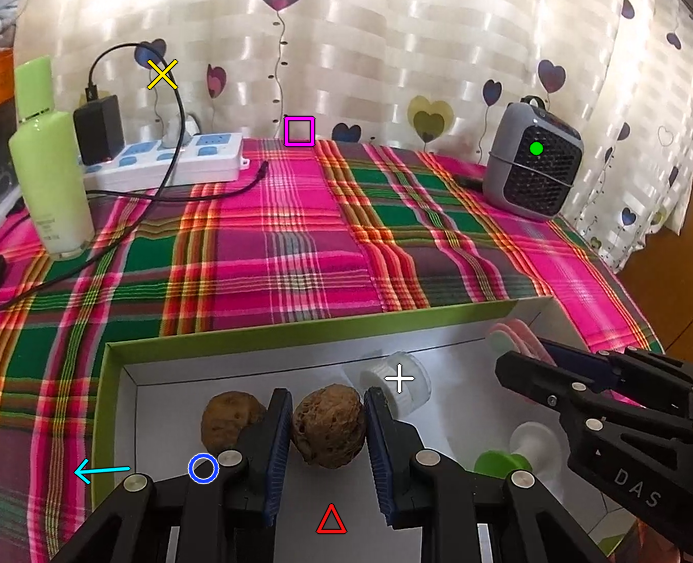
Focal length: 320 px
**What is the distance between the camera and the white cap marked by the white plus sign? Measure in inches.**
4.7

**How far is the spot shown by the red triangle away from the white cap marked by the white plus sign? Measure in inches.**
2.5

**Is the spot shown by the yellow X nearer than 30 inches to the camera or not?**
Yes.

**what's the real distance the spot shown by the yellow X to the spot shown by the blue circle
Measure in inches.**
17.6

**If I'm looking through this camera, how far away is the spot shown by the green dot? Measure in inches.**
10.7

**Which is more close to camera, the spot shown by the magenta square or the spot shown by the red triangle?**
spot shown by the red triangle

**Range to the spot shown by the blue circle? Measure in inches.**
2.5

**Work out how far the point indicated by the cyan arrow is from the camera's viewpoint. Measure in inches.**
3.1

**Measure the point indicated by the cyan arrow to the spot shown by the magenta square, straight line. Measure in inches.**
16.4

